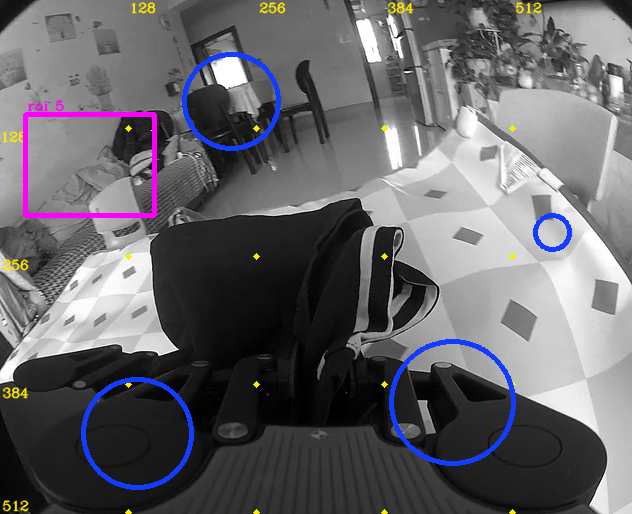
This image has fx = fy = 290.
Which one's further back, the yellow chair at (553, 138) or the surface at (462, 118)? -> surface at (462, 118)
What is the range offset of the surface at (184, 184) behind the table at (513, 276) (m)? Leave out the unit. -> 1.309
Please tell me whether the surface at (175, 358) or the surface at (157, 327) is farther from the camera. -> surface at (157, 327)
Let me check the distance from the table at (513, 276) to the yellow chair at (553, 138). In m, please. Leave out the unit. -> 0.283
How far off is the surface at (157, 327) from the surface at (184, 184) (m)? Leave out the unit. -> 1.439
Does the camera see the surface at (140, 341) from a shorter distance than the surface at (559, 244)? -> Nope.
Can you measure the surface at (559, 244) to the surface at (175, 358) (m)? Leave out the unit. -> 0.516
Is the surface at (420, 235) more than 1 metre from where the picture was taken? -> Nope.
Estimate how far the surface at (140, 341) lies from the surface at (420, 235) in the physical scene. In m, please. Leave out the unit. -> 0.537
